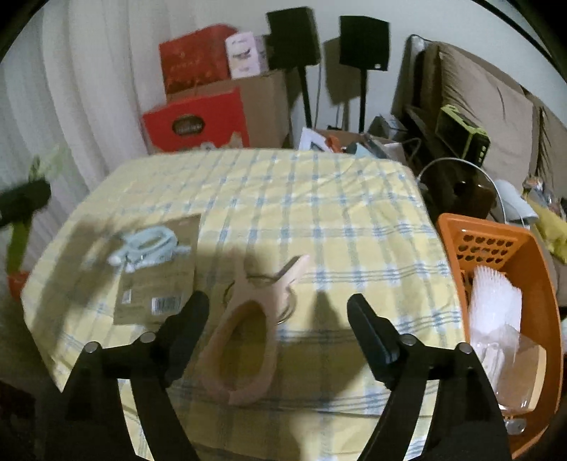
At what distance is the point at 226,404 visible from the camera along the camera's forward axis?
4.07 inches

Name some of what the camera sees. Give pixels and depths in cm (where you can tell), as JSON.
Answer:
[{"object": "light blue cable", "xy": [149, 244]}, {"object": "orange basket", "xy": [531, 248]}, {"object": "beige clamp", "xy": [248, 329], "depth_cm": 14.0}]

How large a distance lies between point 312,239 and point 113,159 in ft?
1.865

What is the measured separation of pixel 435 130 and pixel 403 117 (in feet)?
1.374

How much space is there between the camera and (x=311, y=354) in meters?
0.125

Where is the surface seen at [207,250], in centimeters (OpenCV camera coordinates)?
(-6.4, 1.4, 19.3)

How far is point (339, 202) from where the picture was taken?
220mm

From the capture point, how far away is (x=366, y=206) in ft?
0.694

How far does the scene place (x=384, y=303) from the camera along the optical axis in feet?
0.467

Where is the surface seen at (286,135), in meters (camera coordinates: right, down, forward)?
(0.032, -0.381, 0.776)

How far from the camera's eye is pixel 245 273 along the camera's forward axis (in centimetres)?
17.2

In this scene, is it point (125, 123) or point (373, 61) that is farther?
point (373, 61)

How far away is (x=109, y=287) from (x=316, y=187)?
0.825 feet

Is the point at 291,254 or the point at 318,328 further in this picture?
the point at 291,254

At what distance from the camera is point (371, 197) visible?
21.9cm

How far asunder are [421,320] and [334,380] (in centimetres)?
7.5

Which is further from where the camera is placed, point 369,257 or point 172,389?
point 369,257

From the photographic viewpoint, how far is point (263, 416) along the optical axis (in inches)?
3.82
